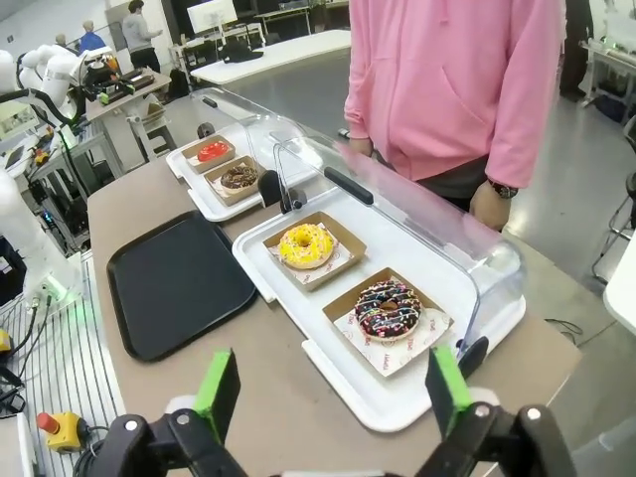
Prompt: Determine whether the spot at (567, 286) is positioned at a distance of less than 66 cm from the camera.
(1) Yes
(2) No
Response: 2

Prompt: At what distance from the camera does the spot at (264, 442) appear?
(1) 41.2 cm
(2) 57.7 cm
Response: 1

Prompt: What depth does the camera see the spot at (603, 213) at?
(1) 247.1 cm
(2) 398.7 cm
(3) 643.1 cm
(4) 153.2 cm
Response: 4

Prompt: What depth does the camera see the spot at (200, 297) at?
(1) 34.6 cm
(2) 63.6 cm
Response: 2

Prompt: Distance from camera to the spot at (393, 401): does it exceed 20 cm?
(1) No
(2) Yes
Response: 2

